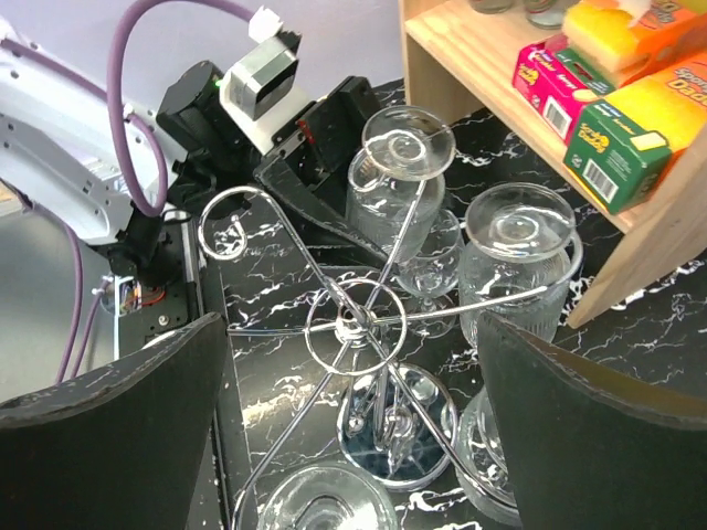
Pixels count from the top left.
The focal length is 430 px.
distance camera the spot at <38, 368>
Don't use digits. Answer: sixty-three centimetres
How far would I have to move to get from the spot at <612, 133> to the spot at <215, 387> in a straight line? Don't use digits. Answer: thirty-three centimetres
Along the viewing direction, how far away is the spot at <445, 30>? Don't use digits. Answer: fifty-two centimetres
